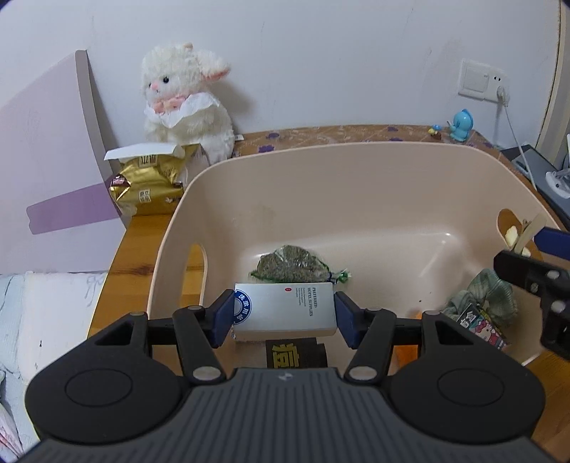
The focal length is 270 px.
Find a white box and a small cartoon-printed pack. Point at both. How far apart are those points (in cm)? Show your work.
White box: pixel (270, 311), depth ≈ 13.9 cm
Small cartoon-printed pack: pixel (473, 319), depth ≈ 16.9 cm
Gap in the image plane ≈ 16.4 cm
Depth gap = 16.9 − 13.9 = 3.0 cm
Distance = √(gap in the image plane² + depth gap²) = √(16.4² + 3.0²) = 16.7 cm
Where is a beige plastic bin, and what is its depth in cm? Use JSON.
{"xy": [406, 216], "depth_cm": 27.5}
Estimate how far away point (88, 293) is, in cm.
56.1
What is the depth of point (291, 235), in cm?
28.1
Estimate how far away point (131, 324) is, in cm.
8.3
